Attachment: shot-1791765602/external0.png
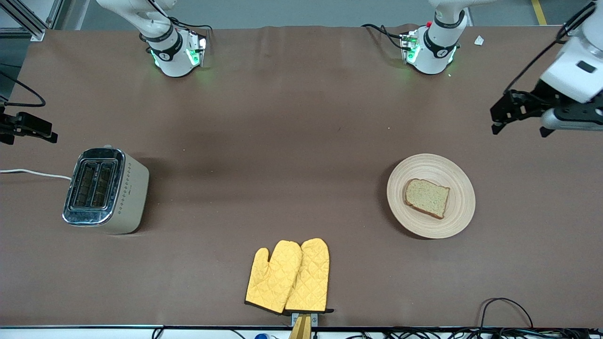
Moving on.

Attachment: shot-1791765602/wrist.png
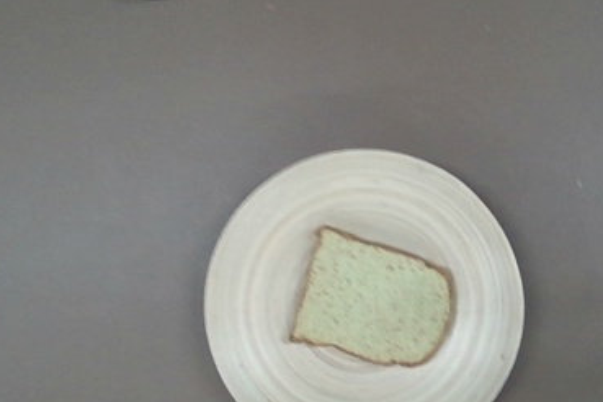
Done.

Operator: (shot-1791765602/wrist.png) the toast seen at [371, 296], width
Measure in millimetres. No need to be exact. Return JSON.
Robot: {"value_mm": 146}
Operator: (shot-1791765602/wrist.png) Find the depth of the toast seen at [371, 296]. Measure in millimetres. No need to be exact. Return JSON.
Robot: {"value_mm": 618}
